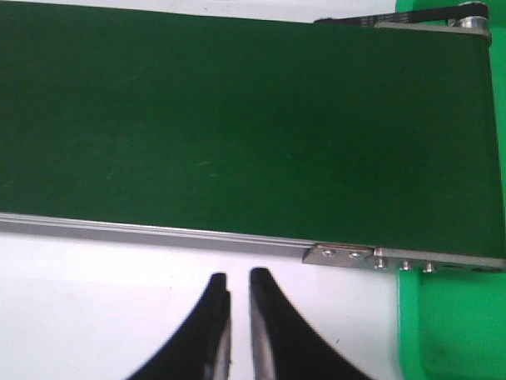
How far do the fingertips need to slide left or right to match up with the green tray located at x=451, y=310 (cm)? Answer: right: 14.8 centimetres
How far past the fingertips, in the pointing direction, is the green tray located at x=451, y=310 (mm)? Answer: 149 millimetres
